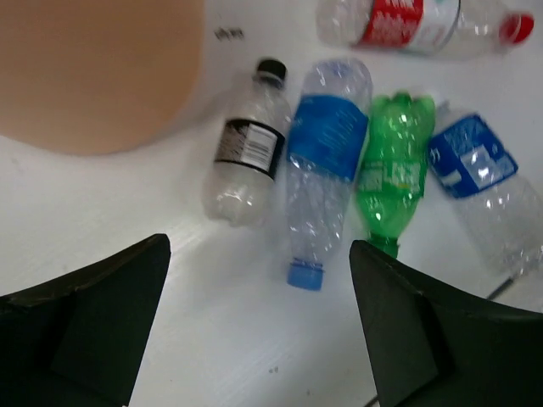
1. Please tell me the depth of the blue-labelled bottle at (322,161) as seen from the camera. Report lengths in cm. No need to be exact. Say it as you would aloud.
Thirty centimetres.
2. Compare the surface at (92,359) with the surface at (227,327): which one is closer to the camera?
The surface at (92,359).
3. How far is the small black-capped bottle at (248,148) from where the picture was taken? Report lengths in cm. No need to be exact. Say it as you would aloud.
Twenty-seven centimetres.
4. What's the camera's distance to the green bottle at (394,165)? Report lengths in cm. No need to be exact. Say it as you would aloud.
Thirty centimetres.
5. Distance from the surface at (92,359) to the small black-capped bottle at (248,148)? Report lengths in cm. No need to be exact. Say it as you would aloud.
Twenty centimetres.
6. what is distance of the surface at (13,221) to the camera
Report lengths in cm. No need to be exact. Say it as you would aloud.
Twenty-eight centimetres.
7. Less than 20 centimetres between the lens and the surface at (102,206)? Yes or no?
No.
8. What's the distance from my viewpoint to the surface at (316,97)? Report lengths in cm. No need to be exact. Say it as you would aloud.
Thirty centimetres.
